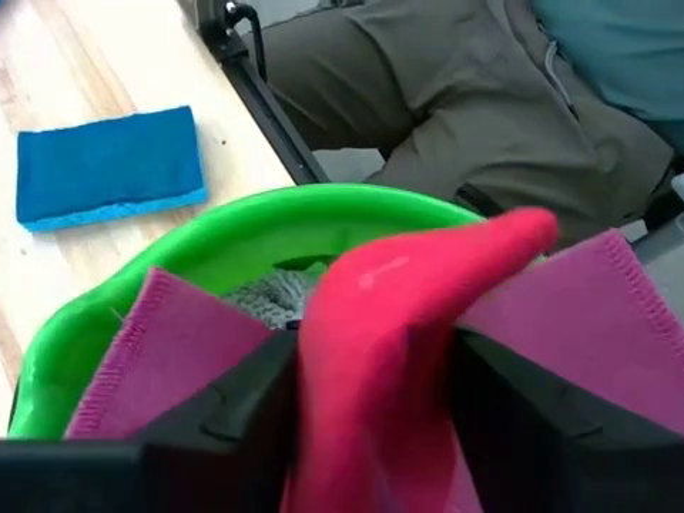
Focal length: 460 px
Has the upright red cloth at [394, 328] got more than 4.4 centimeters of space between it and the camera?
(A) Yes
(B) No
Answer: A
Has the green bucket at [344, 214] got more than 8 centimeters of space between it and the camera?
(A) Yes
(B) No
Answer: A
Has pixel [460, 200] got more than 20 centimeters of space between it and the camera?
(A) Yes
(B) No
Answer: A
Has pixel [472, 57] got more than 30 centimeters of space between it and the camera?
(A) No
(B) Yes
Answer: B
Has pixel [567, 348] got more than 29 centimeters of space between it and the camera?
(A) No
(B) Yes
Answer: A
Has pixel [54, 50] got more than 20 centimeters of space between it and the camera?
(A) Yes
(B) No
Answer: A
